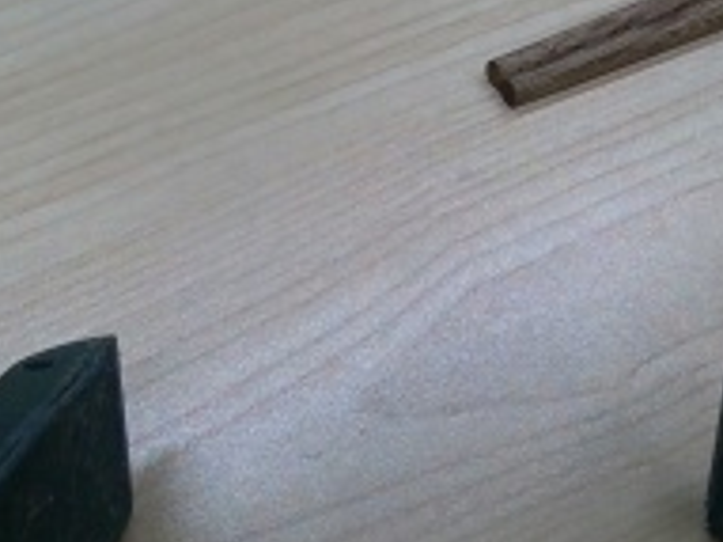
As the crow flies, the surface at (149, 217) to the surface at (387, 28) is 3 inches.
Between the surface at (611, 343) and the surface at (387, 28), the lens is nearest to the surface at (611, 343).
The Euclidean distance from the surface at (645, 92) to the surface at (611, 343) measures 2 inches.
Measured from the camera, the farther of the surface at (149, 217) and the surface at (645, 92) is the surface at (645, 92).
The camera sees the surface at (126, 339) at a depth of 6 inches.
